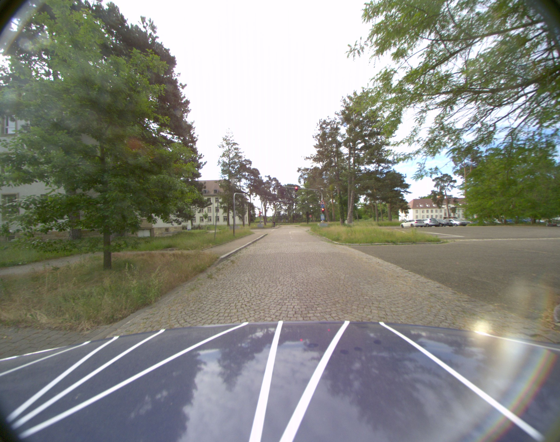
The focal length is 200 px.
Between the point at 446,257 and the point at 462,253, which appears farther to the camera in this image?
the point at 462,253

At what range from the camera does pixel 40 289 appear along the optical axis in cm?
488

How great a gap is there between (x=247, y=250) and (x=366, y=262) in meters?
6.77

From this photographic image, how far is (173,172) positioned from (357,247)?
10.9 metres

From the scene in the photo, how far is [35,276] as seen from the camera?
19.8ft

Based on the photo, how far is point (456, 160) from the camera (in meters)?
3.20

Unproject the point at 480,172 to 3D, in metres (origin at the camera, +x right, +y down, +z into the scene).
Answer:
(4.24, -1.07, 4.18)

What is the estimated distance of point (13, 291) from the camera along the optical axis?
4739 millimetres

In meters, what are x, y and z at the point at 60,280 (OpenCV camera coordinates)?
(-6.10, 1.59, 5.45)

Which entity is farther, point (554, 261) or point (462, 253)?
point (462, 253)

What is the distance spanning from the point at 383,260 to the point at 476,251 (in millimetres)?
5659

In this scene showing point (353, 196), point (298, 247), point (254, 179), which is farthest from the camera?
point (254, 179)

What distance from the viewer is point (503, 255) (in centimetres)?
837

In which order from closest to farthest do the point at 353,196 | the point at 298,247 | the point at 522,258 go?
the point at 522,258 < the point at 298,247 < the point at 353,196

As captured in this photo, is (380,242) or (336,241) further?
(336,241)

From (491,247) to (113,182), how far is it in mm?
16793

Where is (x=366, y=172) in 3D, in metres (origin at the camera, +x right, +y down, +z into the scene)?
(13.91, -8.30, 32.13)

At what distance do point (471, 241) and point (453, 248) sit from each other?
550 centimetres

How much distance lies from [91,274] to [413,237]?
675 inches

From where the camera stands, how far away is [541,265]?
6.58 metres

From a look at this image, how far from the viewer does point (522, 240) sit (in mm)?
14078

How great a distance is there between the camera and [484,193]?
429cm

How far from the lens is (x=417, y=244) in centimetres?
1238
